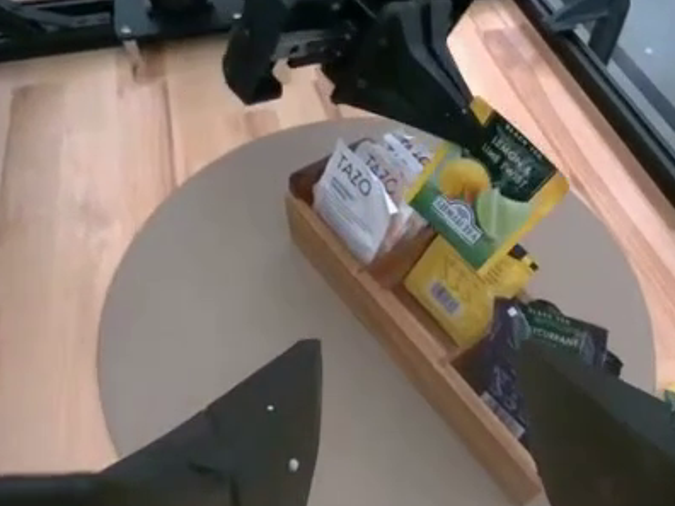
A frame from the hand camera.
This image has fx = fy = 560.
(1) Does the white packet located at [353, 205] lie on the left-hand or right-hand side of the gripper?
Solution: left
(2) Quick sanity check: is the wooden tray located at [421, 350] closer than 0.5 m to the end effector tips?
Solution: yes
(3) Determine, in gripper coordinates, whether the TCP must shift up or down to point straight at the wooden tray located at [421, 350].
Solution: down
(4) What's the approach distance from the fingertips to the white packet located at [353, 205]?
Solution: 0.249 m
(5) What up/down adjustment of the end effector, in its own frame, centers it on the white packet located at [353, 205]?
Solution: down: 0.030 m
